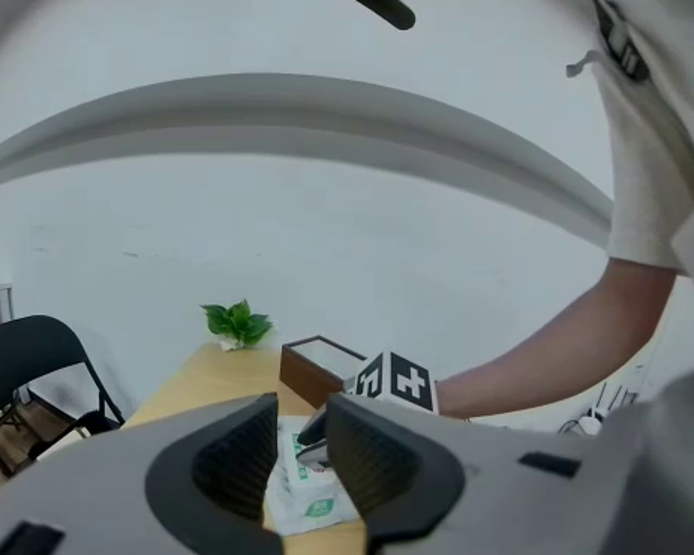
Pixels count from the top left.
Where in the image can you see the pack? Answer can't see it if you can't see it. (311, 488)
